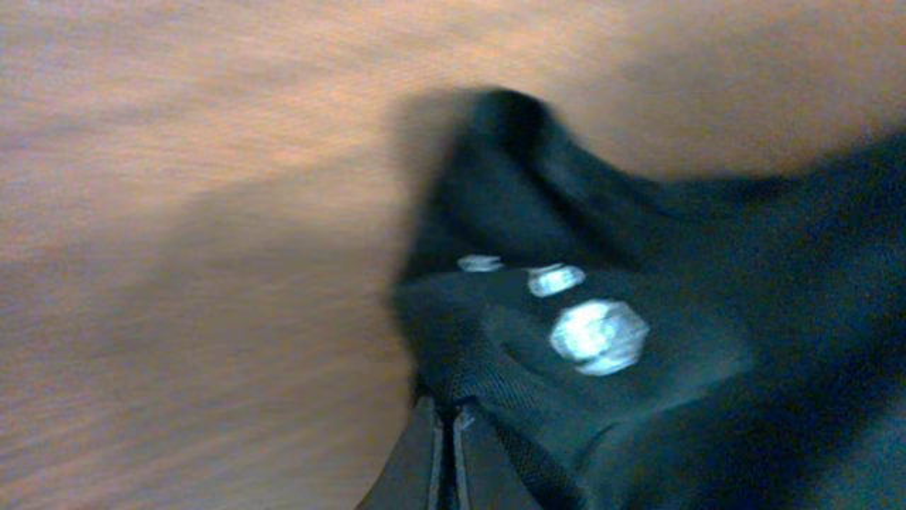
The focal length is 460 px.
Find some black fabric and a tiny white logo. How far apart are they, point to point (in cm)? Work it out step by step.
Black fabric: at (743, 422), depth ≈ 18.2 cm
Tiny white logo: at (599, 333), depth ≈ 16.5 cm
Gap across the image ≈ 7.5 cm
Depth gap = 18.2 - 16.5 = 1.7 cm
Total distance = √(gap across the image² + depth gap²) = √(7.5² + 1.7²) = 7.7 cm
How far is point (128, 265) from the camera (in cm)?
16.2
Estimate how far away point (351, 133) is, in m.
0.186
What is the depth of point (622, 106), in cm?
21.1
